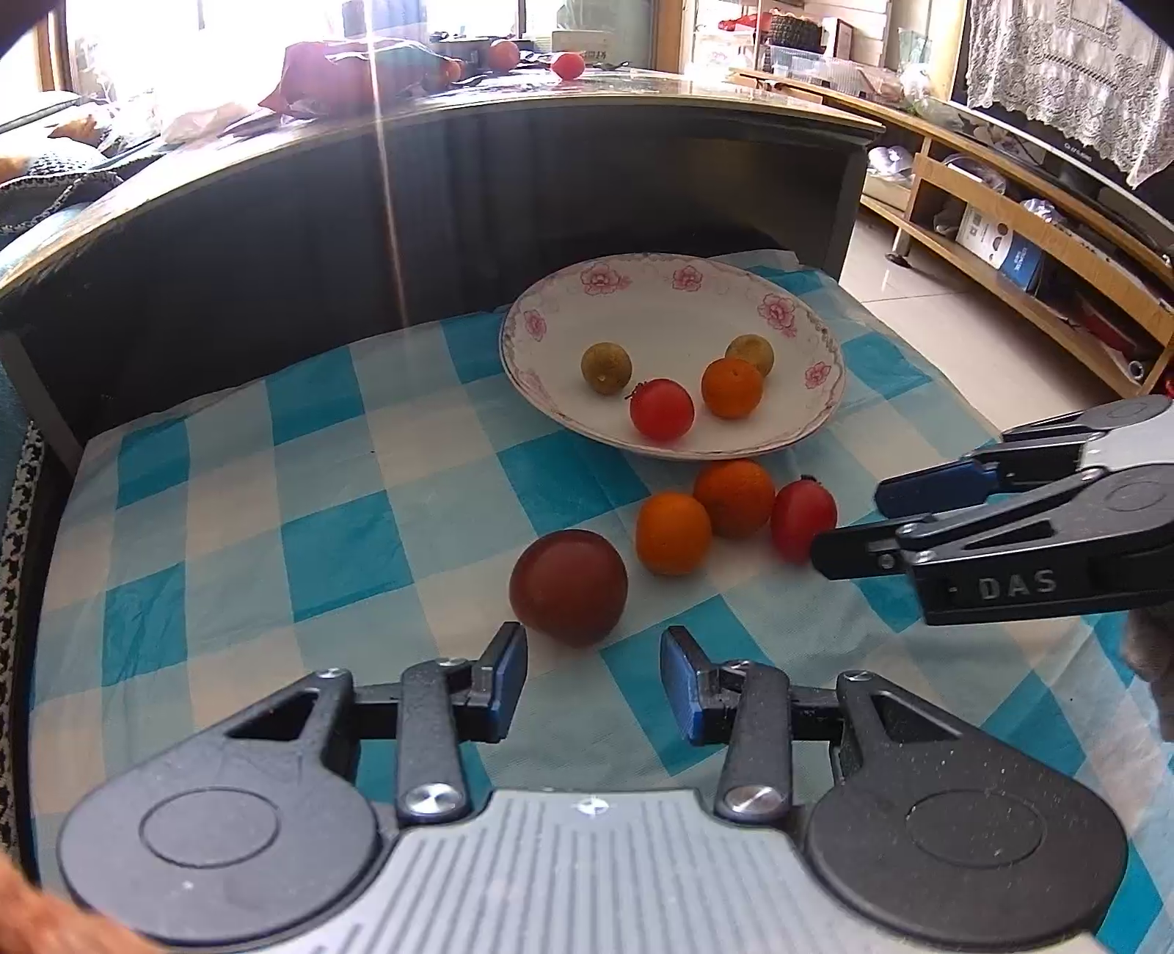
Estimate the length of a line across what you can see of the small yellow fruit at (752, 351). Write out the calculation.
Physical size ~ 2.3 cm
Edge pixels: (733, 340), (773, 363)
Size in pixels = sqrt((773 - 733)**2 + (363 - 340)**2) = 46 px
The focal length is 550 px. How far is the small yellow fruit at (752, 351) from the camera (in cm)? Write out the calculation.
Distance from the camera = focal length * physical size / size in pixels = 550 * 2.3 / 46 = 27.5 cm
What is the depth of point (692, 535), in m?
0.201
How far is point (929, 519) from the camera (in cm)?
14.3
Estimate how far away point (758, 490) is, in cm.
20.8
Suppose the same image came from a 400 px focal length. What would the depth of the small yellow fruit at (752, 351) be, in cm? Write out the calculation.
Distance from the camera = focal length * physical size / size in pixels = 400 * 2.3 / 46 = 20.0 cm
